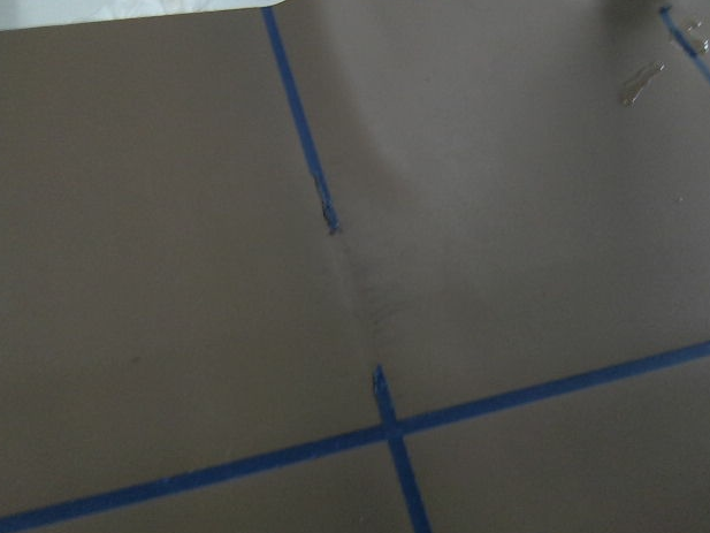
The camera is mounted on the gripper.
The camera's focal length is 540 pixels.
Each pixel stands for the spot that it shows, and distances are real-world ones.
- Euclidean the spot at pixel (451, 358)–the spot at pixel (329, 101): 9 inches
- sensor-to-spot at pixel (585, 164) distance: 17 inches
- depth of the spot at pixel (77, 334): 13 inches
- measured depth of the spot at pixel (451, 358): 14 inches
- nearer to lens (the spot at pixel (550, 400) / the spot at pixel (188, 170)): The spot at pixel (550, 400)
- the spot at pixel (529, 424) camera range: 13 inches
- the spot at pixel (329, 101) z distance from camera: 18 inches
